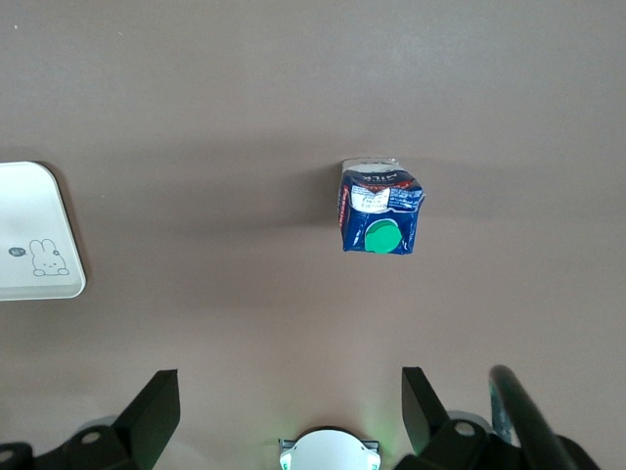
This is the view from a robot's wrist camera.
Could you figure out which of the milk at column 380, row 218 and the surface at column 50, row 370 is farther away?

The surface at column 50, row 370.

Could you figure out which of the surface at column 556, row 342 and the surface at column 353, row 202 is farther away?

The surface at column 556, row 342.

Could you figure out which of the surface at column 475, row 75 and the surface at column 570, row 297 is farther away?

The surface at column 570, row 297.

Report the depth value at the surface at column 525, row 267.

About 0.56 metres.

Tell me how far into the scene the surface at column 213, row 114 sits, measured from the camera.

About 0.51 metres.

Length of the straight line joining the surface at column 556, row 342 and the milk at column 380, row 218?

About 0.46 metres.

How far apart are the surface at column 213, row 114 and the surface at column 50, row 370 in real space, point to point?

About 0.56 metres.

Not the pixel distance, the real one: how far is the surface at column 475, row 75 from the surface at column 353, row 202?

About 0.28 metres.

